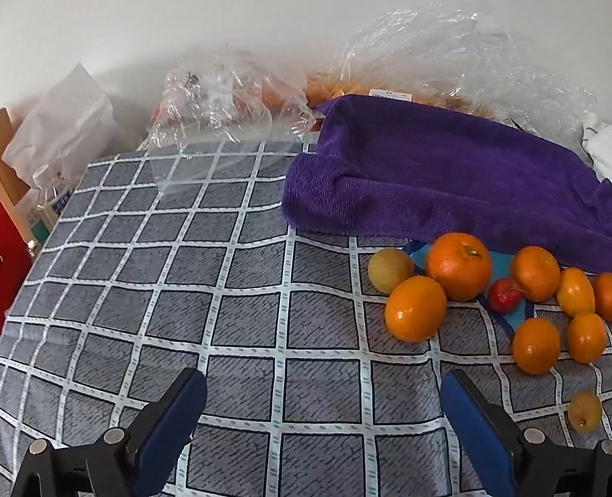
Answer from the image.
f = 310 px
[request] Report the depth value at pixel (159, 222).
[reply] 23 cm
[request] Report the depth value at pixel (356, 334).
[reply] 15 cm
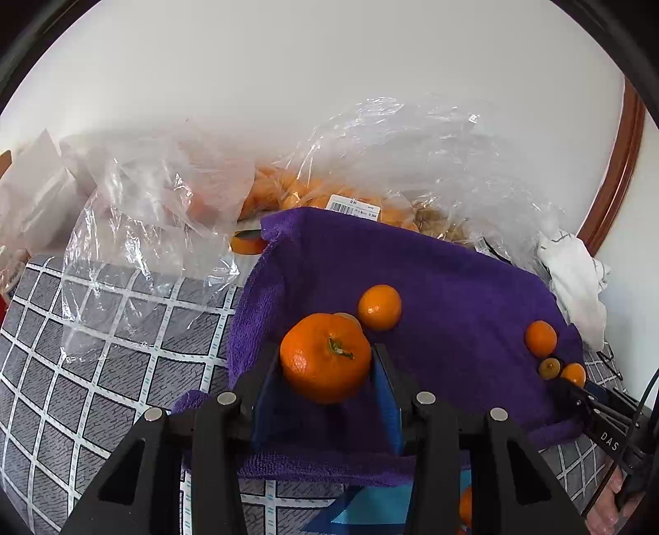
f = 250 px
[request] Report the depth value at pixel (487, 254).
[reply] 27 cm
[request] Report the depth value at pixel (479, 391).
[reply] 16 cm
